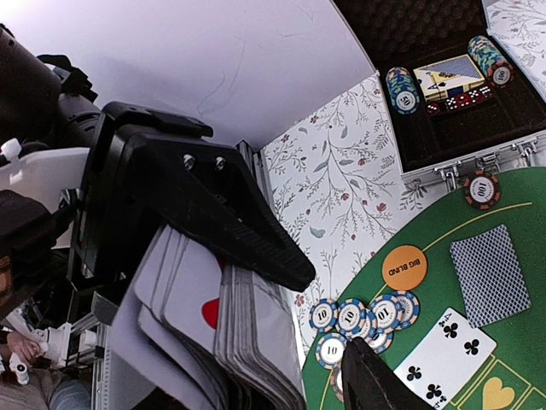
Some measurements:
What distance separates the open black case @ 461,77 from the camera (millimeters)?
Its depth is about 307 millimeters.
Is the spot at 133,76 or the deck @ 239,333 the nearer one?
Looks like the deck @ 239,333.
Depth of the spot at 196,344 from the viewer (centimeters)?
6 centimeters or so.
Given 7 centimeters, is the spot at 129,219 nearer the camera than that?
no
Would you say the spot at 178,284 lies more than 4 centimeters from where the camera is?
yes
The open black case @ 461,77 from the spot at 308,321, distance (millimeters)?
Close to 369 millimeters.
